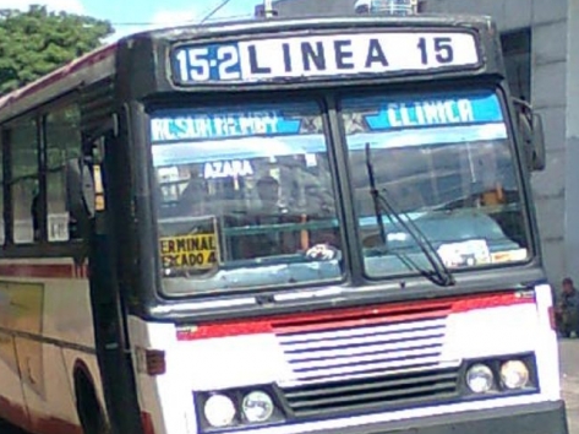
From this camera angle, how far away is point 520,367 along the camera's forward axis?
352 inches

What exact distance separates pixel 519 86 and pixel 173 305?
2220 centimetres

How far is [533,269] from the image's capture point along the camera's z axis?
9022 millimetres

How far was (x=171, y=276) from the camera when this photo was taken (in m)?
8.51

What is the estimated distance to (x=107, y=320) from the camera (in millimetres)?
9575

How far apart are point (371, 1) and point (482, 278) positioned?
5.19 metres

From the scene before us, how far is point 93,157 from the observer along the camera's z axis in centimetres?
916

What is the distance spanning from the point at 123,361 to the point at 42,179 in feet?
8.31

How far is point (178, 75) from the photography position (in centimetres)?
862

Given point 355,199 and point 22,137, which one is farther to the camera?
point 22,137

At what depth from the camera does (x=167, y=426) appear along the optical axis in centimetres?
837

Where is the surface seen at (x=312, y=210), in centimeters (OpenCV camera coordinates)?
(13, -4, 869)

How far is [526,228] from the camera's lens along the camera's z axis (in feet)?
29.8

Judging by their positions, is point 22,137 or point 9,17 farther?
point 9,17

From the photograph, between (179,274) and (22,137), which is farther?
(22,137)

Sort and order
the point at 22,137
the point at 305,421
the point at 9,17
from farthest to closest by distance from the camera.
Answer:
the point at 9,17
the point at 22,137
the point at 305,421

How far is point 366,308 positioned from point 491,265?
850mm

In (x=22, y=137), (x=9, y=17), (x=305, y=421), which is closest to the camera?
(x=305, y=421)

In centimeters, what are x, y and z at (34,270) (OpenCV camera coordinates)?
(-186, 39, 1142)

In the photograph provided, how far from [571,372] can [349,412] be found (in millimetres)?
13396

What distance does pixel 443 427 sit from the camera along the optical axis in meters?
8.64

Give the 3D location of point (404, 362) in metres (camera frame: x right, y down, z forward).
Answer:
(0.63, 0.80, 8.63)

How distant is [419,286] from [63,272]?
9.58 ft
